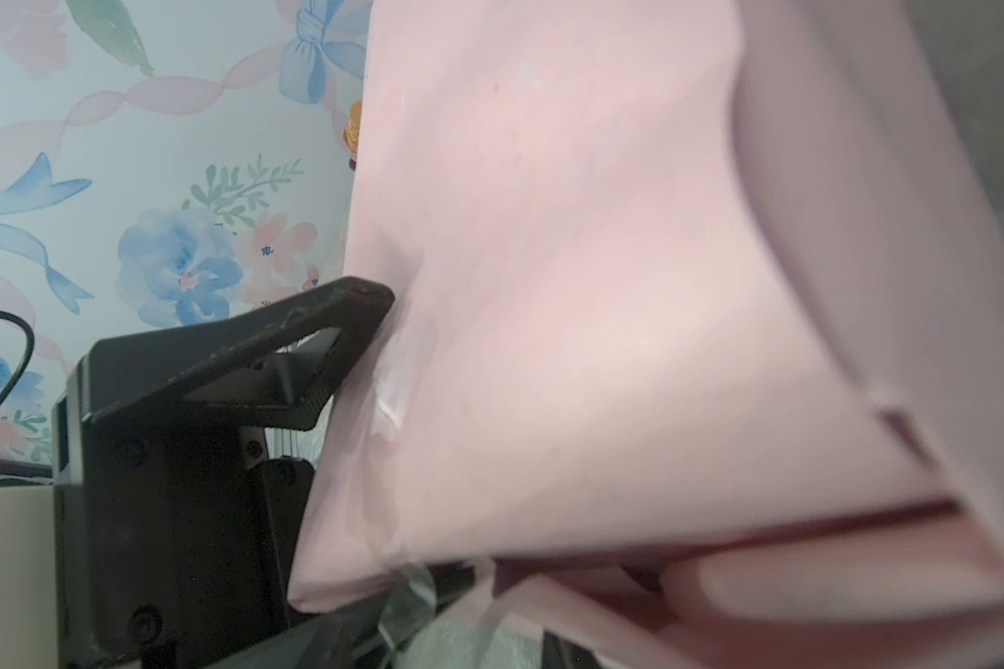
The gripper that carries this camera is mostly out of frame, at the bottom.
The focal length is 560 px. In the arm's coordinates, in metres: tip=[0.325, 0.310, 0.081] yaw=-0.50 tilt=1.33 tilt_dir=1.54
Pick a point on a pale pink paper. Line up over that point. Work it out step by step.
Pale pink paper: pixel (706, 372)
Going straight down, the gripper lands at: (441, 651)
Error right in the picture ≈ 0.071 m
Error up in the picture ≈ 0.012 m
Picture right, in the arm's axes = (cos(yaw), sin(yaw)) = (cos(-0.50), sin(-0.50)) = (0.878, -0.479)
Picture up, in the arm's axes = (-sin(yaw), cos(yaw)) = (0.479, 0.878)
Move = error right * picture right + error up * picture up = 0.071 * (0.878, -0.479) + 0.012 * (0.479, 0.878) = (0.068, -0.023) m
Target = tip + move = (0.325, 0.310) + (0.068, -0.023) = (0.393, 0.287) m
Length of the move = sqrt(0.068^2 + (-0.023)^2) = 0.072 m
Lined up already (within 0.02 m)? 0.072 >= 0.02, so no
